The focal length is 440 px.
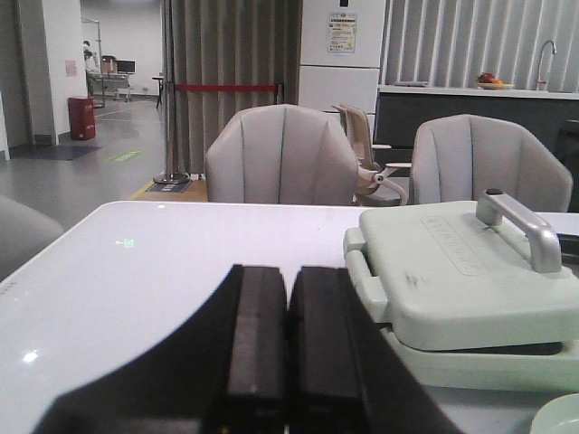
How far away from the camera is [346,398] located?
2.81 inches

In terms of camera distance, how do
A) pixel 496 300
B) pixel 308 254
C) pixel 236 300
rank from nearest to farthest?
pixel 236 300
pixel 496 300
pixel 308 254

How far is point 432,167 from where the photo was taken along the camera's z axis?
137.5cm

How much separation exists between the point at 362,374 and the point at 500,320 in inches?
12.87

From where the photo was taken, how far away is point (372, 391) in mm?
73

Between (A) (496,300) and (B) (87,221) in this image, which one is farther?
(B) (87,221)

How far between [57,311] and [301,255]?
34.2cm

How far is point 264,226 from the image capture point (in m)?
0.815

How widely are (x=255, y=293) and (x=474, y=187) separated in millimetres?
1474

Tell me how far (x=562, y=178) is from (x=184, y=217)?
1.102 metres

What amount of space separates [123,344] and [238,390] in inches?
17.13

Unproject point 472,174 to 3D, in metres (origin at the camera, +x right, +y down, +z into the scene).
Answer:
(0.591, -0.079, 1.451)

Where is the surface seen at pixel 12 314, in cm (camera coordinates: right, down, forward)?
(-31.2, 13.0, 50.6)

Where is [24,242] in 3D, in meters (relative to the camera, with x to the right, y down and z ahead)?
(-0.414, 0.069, 0.704)

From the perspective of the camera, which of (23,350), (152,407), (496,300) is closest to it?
(152,407)

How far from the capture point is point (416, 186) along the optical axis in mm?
1315

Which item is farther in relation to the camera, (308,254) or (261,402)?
(308,254)

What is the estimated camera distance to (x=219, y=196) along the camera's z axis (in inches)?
56.75

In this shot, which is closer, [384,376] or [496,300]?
[384,376]

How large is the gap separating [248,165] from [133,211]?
67.0 cm

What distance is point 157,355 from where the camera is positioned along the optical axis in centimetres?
7.5

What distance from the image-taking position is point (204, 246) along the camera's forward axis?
71.6 cm

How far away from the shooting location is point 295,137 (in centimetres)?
151.2
